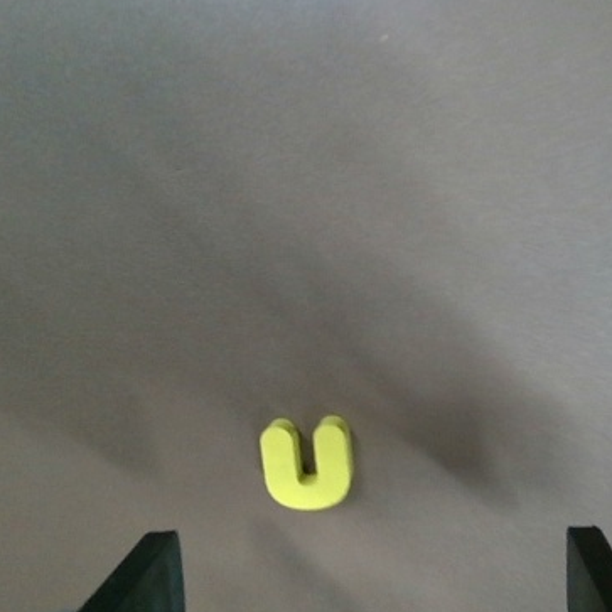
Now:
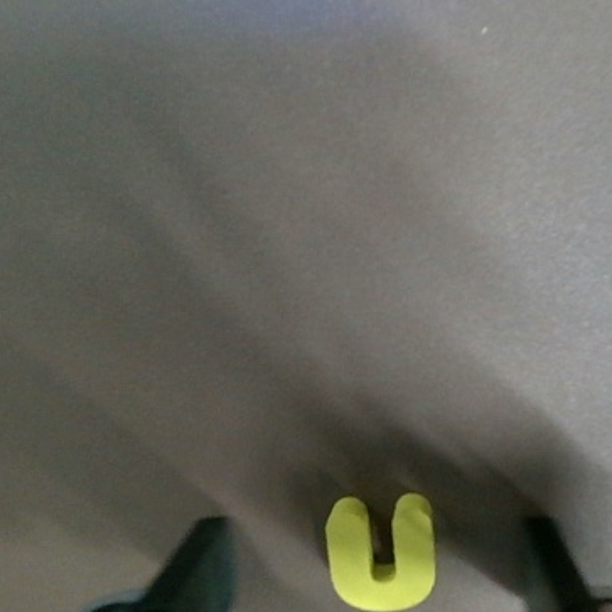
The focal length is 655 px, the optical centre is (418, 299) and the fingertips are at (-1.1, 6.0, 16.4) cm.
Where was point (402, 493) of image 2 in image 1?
[328, 412]
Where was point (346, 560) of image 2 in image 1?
[277, 466]
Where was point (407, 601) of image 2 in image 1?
[325, 501]
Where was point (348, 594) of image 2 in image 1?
[277, 493]
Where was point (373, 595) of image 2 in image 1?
[298, 495]
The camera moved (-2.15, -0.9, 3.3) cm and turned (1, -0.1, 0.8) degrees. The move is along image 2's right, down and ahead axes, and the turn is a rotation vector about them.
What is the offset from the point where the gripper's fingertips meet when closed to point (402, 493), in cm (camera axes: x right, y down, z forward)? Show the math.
Match in image 1: (328, 412)
Lens distortion: small
Without the rotation = (328, 412) rotated by (-1, 0.1, -0.8) degrees = (331, 425)
Parallax in x = 331 - 402 = -71 px
Pixels from centre = 331 - 418 = -87 px
Depth = (focal length * move right - pixels from centre * move ahead) / parallax = (655 * (-2.15) - (-87) * 3.3) / (-71) = (-1408.25 - (-287.1)) / (-71) = -1121.15 / (-71) = 15.8 cm
Right of the camera = (x - centre x) * depth / focal length = (402 - 418) * 15.8 / 655 = -0.4 cm
Down from the camera = (y - centre y) * depth / focal length = (493 - 299) * 15.8 / 655 = 4.7 cm
Offset = (right, down, depth) - fingertips = (-0.4, 4.7, 15.8) - (-1.1, 6.0, 16.4) = (0.7, -1.3, -0.6) cm
Between the fingers? maybe
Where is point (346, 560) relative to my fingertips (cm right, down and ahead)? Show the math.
Match in image 1: (277, 466)
Lens distortion: small
Without the rotation = (277, 466) rotated by (-1, 0.1, -0.8) degrees = (280, 480)
Parallax in y = 480 - 560 = -80 px
Pixels from centre = 480 - 299 = 181 px
Depth = (focal length * move down - pixels from centre * move ahead) / parallax = (655 * (-0.9) - 181 * 3.3) / (-80) = (-589.5 - 597.3) / (-80) = -1186.8 / (-80) = 14.8 cm
Right of the camera = (x - centre x) * depth / focal length = (346 - 418) * 14.8 / 655 = -1.6 cm
Down from the camera = (y - centre y) * depth / focal length = (560 - 299) * 14.8 / 655 = 5.9 cm
Offset = (right, down, depth) - fingertips = (-1.6, 5.9, 14.8) - (-1.1, 6.0, 16.4) = (-0.5, -0.1, -1.6) cm
Between the fingers? yes
